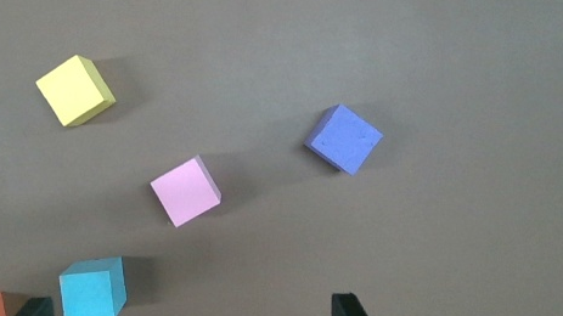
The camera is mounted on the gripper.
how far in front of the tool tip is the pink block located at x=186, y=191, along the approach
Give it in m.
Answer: approximately 0.373m
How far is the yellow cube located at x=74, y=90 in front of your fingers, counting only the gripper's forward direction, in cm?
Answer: approximately 39.3cm
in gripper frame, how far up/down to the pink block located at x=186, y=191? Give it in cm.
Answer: down by 5.5cm
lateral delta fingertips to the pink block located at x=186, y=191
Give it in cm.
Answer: left by 3.0cm
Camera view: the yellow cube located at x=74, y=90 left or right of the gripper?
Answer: left
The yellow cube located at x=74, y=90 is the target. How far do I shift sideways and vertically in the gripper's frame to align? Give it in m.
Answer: left by 0.160m / up by 0.060m
